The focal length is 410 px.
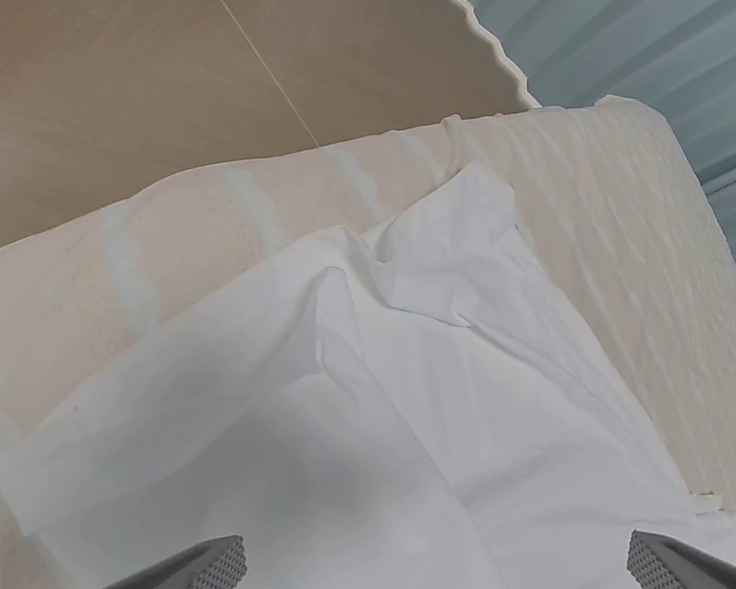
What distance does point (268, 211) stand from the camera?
23.3 cm

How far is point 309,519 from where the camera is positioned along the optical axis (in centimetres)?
16.0

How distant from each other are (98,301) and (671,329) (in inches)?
23.54

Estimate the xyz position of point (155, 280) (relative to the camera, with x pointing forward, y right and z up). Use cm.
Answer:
(18.6, -10.1, 0.8)

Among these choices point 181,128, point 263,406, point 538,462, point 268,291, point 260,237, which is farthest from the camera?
point 181,128

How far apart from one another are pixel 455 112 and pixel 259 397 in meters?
1.162

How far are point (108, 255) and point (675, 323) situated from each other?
0.619m

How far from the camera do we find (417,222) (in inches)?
10.29

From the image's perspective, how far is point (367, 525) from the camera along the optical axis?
6.68 inches

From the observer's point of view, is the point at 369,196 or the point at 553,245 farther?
the point at 553,245

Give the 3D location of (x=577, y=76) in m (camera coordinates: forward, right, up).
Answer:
(1.266, 0.721, 0.809)

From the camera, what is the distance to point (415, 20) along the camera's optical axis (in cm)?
124.0

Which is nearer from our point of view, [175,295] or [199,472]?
[199,472]

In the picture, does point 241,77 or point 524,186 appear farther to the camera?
point 241,77

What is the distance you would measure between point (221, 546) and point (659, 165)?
926 mm

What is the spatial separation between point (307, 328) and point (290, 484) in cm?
7.5

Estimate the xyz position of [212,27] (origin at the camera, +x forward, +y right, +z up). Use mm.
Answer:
(821, -359, 595)

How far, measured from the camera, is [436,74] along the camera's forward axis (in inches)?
46.10

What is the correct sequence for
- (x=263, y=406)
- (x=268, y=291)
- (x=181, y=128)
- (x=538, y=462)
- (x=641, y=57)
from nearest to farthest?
(x=263, y=406)
(x=268, y=291)
(x=538, y=462)
(x=181, y=128)
(x=641, y=57)

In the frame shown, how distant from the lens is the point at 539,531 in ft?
0.750

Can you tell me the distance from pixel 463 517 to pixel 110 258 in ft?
0.732

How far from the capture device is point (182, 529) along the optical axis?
5.37 inches

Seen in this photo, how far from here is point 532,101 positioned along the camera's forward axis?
56.48 inches
